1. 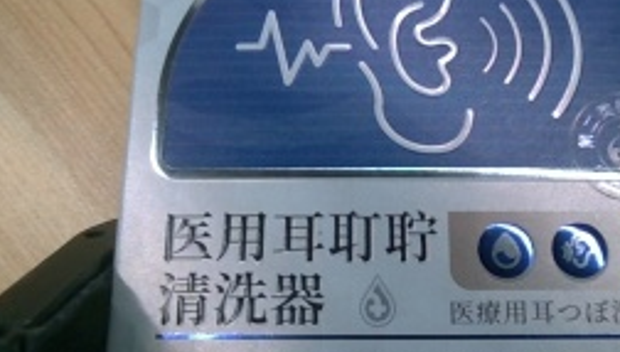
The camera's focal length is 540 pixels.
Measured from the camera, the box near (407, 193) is 3in away.
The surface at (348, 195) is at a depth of 3in.
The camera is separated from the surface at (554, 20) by 3in.
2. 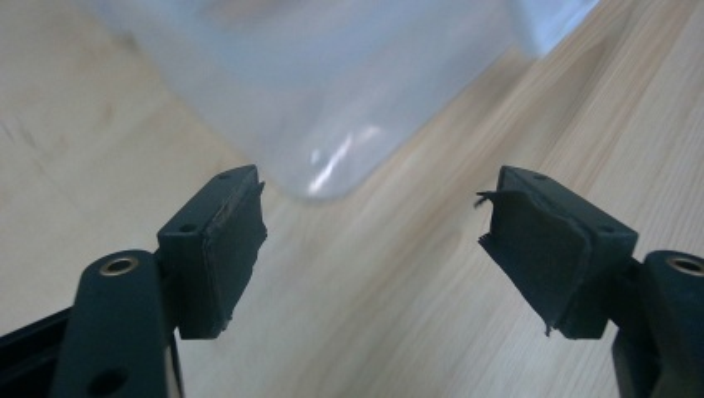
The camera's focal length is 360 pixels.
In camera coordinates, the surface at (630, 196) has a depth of 8in.
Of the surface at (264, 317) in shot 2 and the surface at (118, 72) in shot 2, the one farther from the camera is the surface at (118, 72) in shot 2.
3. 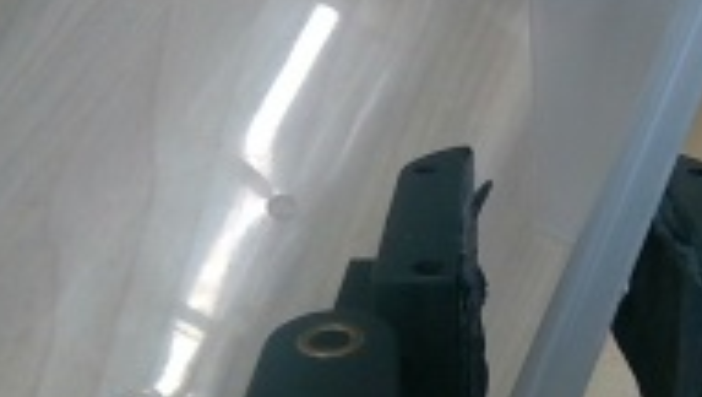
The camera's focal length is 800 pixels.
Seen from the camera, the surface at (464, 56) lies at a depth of 7in.
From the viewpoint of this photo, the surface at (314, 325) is 3in away.
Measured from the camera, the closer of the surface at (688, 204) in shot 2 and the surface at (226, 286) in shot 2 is the surface at (226, 286) in shot 2.
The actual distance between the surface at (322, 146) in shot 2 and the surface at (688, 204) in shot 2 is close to 8in.
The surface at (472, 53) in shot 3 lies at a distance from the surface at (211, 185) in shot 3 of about 3in.
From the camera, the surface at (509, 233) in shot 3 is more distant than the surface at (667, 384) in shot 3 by 3in.
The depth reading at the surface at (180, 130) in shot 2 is 9in.
